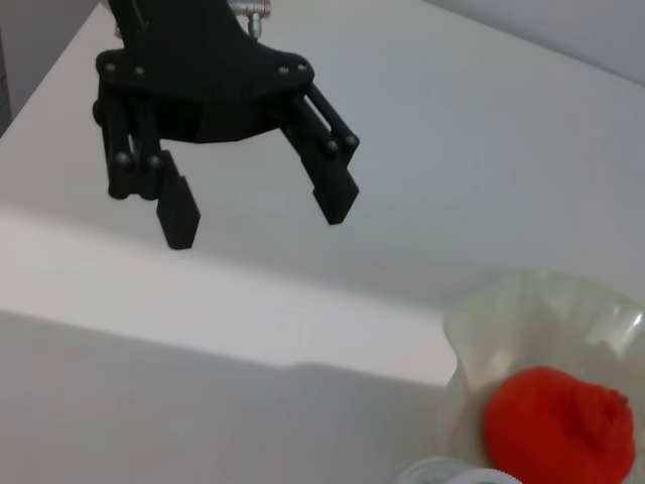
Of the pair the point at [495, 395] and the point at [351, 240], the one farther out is the point at [351, 240].
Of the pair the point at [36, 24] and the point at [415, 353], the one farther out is the point at [36, 24].
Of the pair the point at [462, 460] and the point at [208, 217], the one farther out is the point at [208, 217].
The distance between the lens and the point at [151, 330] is 0.360m.
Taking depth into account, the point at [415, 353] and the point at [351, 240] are 0.096m apart.
